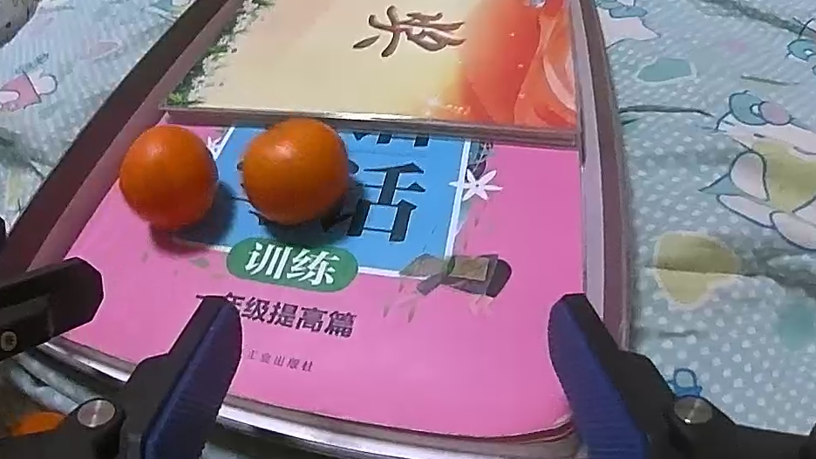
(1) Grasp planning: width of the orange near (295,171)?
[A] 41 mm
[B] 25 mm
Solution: A
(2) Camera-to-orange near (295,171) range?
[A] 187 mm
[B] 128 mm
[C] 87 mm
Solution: A
